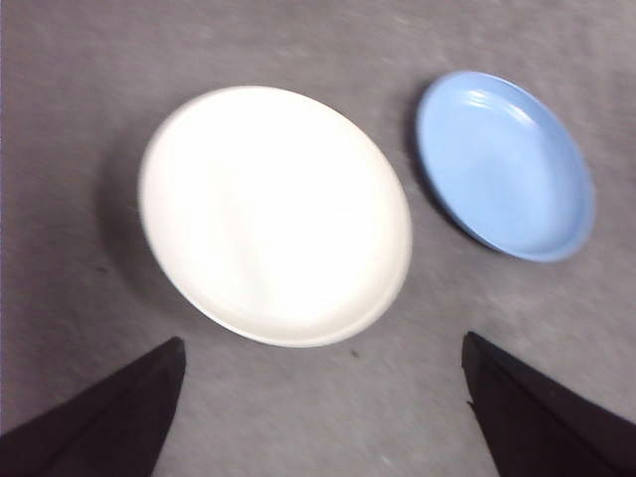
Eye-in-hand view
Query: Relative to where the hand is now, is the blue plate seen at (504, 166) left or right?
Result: To grasp the blue plate seen at (504, 166), the jaws have to slide right.
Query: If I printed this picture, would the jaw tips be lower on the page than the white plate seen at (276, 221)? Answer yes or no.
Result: Yes.
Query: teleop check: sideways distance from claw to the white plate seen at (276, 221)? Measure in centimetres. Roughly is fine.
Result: The lateral move that lines the hand up with the white plate seen at (276, 221) is 4cm left.
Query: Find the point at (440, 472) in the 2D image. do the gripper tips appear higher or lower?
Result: The gripper tips are higher in the 2D image.
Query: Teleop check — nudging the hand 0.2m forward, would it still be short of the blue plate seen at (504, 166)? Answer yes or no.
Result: Yes.
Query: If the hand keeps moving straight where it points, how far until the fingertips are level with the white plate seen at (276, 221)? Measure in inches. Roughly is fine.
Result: The remaining forward travel before the fingers are even with the white plate seen at (276, 221) is 9in.
